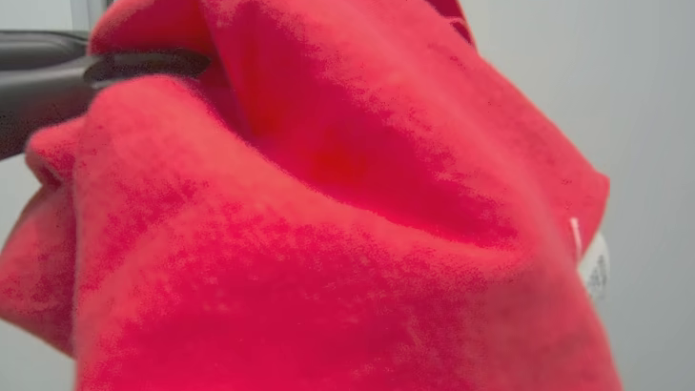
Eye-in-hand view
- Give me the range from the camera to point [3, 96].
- Maybe 100 millimeters.
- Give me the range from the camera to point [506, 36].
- Maybe 533 millimeters.
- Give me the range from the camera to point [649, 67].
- Maybe 508 millimeters.
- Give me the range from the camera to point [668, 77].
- Maybe 507 millimeters.
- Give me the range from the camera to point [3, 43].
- Maybe 109 millimeters.
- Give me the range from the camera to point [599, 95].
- Maybe 527 millimeters.
